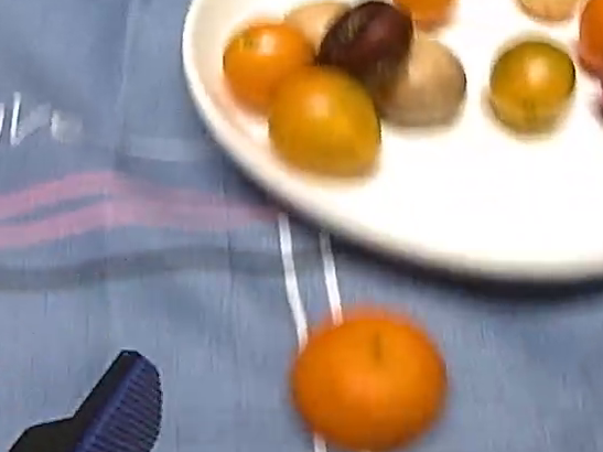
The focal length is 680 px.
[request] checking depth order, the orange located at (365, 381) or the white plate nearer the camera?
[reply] orange
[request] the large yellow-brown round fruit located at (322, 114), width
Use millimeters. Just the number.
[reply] 40
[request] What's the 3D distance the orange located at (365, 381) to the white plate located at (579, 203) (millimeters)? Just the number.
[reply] 130
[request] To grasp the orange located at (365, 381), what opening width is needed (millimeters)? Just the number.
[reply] 42
